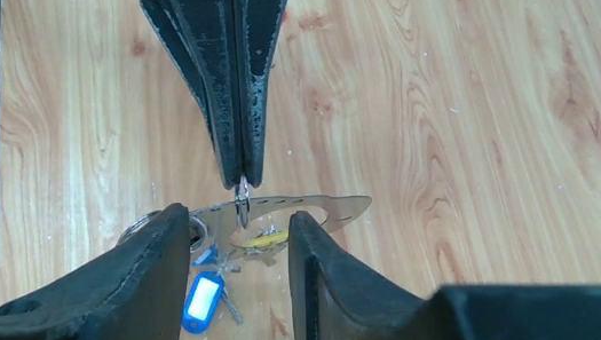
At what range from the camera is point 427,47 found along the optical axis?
0.508 m

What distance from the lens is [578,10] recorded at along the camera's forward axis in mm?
582

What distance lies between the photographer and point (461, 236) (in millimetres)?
450

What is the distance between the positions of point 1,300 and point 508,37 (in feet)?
1.761

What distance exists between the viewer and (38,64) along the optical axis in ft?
1.290

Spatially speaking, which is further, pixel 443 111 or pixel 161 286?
pixel 443 111

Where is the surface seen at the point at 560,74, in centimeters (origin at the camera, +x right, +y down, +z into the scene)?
(27.4, -10.1, 54.3)

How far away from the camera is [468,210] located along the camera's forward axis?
1.509 feet

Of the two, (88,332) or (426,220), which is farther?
(426,220)

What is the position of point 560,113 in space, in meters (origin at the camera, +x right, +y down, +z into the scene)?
(0.265, -0.058, 0.526)

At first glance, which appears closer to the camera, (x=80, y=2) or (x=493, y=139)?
(x=80, y=2)

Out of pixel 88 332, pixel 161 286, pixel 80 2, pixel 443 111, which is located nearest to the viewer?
pixel 88 332

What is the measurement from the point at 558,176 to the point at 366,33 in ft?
0.762

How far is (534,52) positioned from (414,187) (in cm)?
22.3

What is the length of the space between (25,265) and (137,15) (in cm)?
23.5

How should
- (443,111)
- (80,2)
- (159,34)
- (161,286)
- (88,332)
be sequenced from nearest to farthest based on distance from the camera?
(88,332)
(161,286)
(159,34)
(80,2)
(443,111)

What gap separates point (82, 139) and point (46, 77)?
6.4 centimetres

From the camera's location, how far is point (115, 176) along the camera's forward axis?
0.382m

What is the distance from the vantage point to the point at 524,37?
54.8 centimetres

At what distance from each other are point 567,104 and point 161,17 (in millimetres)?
490

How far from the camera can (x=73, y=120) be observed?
387 millimetres

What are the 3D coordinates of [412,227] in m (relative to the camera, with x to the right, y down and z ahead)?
(0.096, 0.050, 0.440)

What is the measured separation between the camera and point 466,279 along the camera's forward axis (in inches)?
17.21
